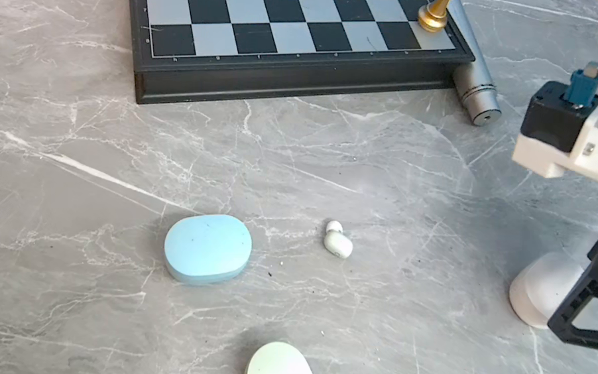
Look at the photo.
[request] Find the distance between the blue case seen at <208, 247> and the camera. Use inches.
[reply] About 11.7 in.
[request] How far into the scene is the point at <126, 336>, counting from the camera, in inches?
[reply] About 11.2 in.
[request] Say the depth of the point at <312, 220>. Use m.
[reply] About 0.357 m.
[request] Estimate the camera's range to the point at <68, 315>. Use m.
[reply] About 0.280 m.
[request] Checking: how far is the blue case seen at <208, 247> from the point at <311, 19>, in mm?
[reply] About 229 mm.
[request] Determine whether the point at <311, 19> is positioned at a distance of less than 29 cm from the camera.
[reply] No.
